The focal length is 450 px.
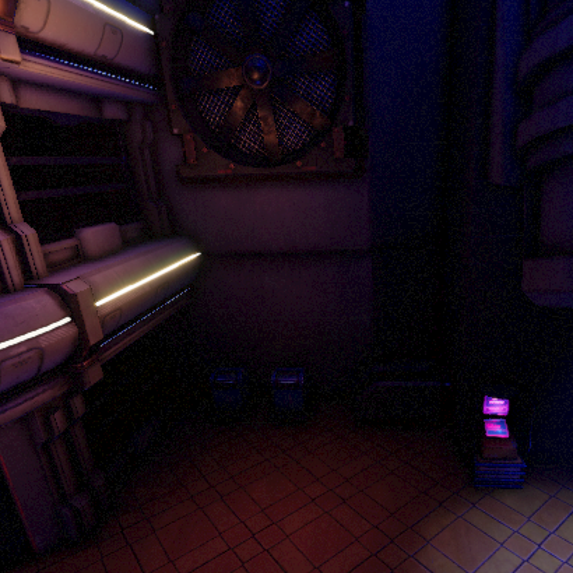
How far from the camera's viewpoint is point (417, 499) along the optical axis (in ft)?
26.6

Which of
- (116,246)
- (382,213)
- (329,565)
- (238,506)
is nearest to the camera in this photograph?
(329,565)

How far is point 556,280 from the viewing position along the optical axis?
18.9 ft

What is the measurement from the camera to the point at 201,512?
8.60 m

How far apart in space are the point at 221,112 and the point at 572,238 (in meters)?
7.83

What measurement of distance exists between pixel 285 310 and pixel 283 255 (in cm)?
149

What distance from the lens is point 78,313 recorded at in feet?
24.3

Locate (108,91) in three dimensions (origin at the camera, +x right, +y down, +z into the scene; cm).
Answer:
(-325, -360, 950)

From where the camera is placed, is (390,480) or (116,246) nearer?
(390,480)

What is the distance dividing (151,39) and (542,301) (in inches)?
362

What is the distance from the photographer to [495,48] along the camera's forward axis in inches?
293

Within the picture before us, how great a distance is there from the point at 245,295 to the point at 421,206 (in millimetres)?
5338

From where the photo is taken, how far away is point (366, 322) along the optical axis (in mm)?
11652

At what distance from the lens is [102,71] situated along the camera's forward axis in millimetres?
9384

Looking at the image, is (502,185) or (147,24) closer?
(502,185)

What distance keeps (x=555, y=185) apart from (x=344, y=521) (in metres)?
6.68

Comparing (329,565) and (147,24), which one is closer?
(329,565)

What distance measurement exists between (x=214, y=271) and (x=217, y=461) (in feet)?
15.8

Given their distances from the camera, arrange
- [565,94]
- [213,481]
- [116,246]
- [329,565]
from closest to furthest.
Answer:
[565,94]
[329,565]
[213,481]
[116,246]

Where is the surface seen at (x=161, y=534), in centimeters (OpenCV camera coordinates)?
(-225, 458, 817)

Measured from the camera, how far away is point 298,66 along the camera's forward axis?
9.75 meters

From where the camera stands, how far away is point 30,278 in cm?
766

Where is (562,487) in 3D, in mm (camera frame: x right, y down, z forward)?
(5503, 3999, 7861)
